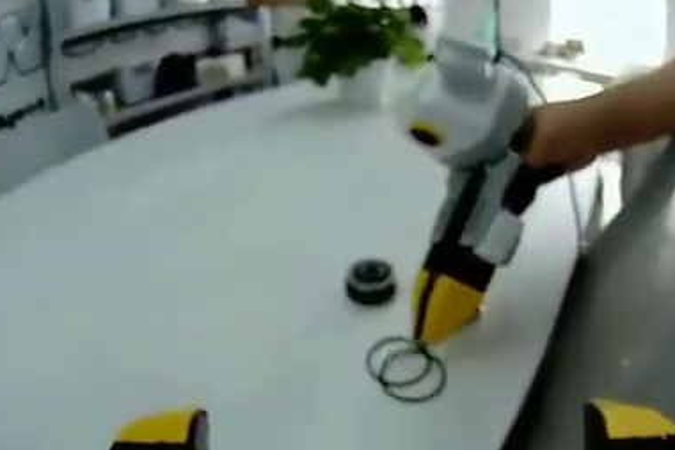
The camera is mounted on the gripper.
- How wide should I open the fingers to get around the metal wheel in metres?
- 0.040 m
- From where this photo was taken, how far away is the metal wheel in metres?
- 0.300 m
